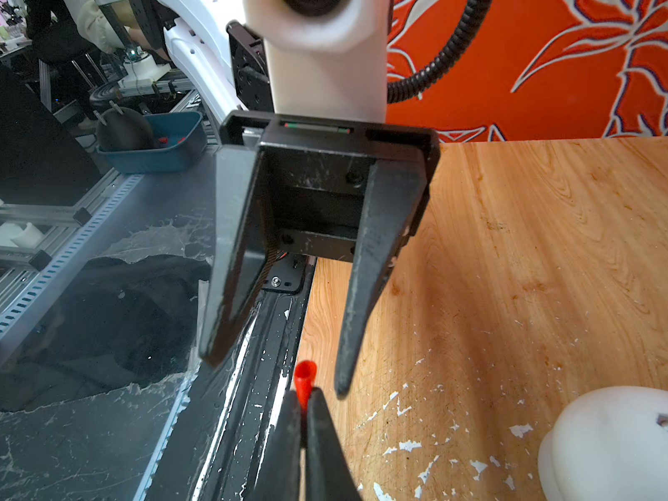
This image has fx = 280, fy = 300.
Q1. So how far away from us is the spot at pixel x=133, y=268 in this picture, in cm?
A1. 44.6 centimeters.

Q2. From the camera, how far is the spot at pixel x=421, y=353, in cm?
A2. 33.9 centimeters.

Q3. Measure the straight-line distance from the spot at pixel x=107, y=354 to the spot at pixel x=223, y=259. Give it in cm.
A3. 38.7 centimeters.

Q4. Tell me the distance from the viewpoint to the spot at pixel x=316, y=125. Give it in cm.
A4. 13.3 centimeters.

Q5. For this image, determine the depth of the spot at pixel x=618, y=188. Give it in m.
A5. 0.481 meters.

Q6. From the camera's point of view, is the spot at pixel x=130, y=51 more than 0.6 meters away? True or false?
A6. True.

